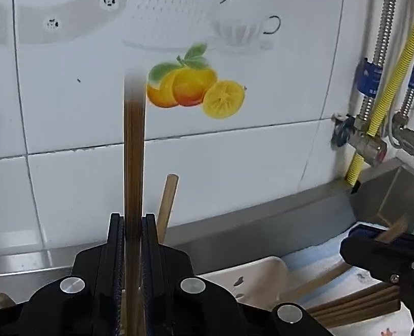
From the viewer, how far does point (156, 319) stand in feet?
0.23

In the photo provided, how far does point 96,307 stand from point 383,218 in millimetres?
689

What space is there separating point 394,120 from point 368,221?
0.24 m

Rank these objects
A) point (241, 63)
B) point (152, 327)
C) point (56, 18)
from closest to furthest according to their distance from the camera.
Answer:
point (152, 327) < point (56, 18) < point (241, 63)

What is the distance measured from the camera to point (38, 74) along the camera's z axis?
191mm

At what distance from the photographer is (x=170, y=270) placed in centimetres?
9.0

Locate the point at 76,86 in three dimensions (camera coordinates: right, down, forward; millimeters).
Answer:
(-95, -60, 211)

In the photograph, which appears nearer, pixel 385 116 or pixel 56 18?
pixel 56 18

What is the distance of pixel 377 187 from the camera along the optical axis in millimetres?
543

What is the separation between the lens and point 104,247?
0.10 metres

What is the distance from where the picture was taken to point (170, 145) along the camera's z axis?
0.930ft

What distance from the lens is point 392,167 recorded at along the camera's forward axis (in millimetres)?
552

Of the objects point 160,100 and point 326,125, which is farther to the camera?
point 326,125

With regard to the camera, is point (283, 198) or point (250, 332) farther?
point (283, 198)

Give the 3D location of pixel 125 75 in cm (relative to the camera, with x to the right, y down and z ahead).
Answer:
(-6.0, -7.1, 22.6)

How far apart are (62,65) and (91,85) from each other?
28 millimetres

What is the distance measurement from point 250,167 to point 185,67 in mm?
148

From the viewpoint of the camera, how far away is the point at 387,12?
0.966 ft

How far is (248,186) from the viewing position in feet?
1.22

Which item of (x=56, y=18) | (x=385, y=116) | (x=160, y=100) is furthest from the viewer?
(x=385, y=116)

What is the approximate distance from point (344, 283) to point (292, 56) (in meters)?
0.35

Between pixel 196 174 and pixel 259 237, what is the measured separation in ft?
0.45

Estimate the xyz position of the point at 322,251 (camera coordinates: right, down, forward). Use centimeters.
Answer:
(20.1, 14.1, 49.9)
